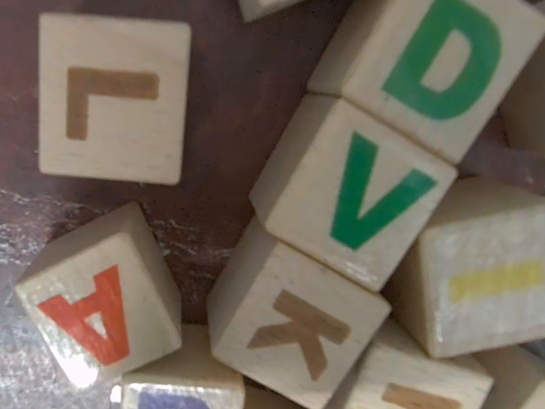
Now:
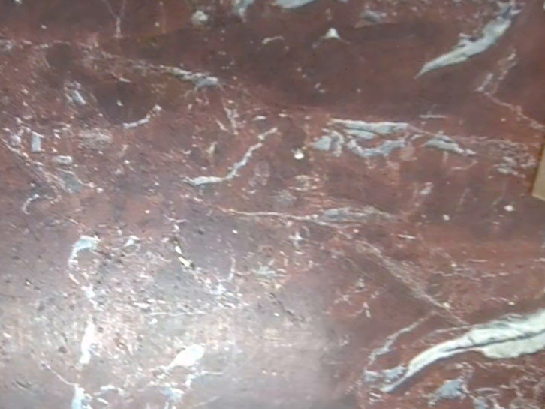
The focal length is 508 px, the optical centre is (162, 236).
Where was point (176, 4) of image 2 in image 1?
out of view
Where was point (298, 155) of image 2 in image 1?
out of view
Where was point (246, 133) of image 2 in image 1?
out of view
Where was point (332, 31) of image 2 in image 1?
out of view
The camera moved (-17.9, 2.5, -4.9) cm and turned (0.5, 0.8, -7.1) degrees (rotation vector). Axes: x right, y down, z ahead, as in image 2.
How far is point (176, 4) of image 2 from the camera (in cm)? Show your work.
Same point in image 1: out of view, so can't triangulate
Depth by eye ≈ 18.5 cm
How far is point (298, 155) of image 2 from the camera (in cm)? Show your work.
Same point in image 1: out of view, so can't triangulate
Depth by eye ≈ 19.6 cm
